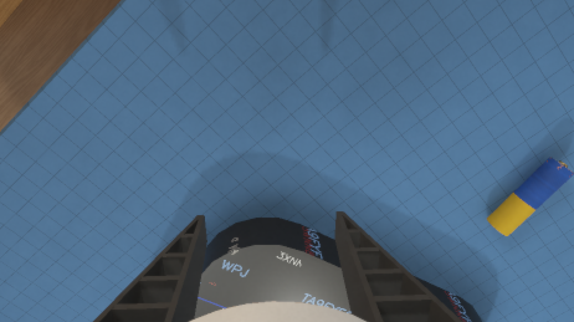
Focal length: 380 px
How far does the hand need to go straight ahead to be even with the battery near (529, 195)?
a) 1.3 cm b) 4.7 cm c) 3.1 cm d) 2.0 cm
c)
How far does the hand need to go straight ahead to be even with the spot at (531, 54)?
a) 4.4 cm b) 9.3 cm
a)
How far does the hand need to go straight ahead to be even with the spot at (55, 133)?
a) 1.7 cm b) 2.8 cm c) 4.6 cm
c)
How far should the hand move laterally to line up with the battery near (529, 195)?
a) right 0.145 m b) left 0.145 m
a)
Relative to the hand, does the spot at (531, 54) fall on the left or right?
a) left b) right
b)
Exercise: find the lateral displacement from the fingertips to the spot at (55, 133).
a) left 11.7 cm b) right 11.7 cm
a)
